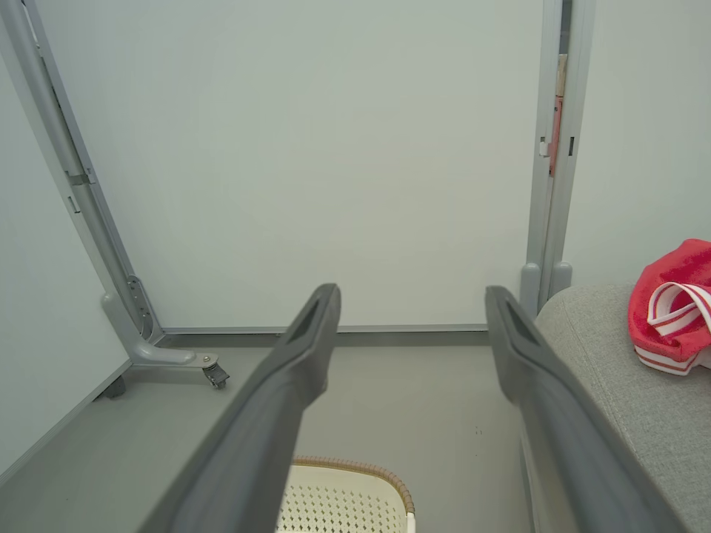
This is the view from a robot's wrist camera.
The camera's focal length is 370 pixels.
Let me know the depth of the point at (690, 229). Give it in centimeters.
About 64.6cm.

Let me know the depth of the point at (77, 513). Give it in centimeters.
About 65.8cm.

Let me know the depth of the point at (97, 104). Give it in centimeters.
About 79.2cm.

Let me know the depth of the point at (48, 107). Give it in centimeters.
About 74.9cm.

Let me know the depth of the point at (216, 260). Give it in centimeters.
About 90.5cm.

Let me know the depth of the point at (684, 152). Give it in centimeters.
About 59.6cm.

